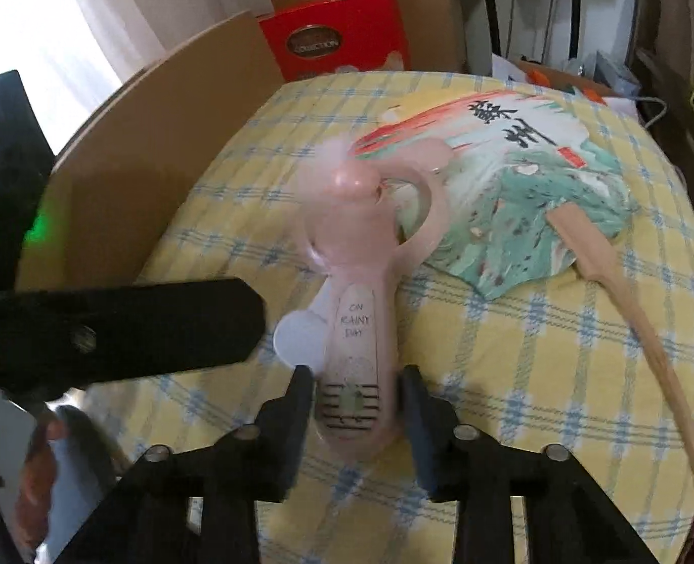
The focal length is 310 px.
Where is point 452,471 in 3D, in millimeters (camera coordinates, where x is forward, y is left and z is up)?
(64, -26, -47)

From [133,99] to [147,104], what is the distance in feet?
0.047

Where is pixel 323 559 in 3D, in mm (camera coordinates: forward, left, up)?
(92, 11, -116)

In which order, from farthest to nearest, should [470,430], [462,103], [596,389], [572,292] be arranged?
[462,103] > [572,292] > [596,389] > [470,430]

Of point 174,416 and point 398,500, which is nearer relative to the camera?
point 398,500

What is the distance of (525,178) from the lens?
152 millimetres

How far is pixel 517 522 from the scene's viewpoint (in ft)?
0.270

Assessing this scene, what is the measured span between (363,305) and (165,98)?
0.771 ft

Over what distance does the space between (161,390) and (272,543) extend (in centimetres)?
10.6

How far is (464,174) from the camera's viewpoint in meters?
0.165

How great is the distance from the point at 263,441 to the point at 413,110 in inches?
9.58

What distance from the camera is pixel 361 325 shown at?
122 millimetres

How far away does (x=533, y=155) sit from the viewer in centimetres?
16.0

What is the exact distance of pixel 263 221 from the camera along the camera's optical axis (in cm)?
19.6

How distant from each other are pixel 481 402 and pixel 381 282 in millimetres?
67

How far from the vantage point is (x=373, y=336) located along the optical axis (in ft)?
0.391

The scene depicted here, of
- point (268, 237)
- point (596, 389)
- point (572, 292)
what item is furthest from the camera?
point (268, 237)

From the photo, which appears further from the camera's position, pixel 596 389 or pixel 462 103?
pixel 462 103

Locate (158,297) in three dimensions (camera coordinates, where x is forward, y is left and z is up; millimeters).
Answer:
(52, 36, -3)

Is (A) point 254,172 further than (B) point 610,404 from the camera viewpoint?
Yes

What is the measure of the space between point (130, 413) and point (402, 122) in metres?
0.277

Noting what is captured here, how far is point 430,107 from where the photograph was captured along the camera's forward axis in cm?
21.5

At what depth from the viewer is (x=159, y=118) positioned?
19.4cm
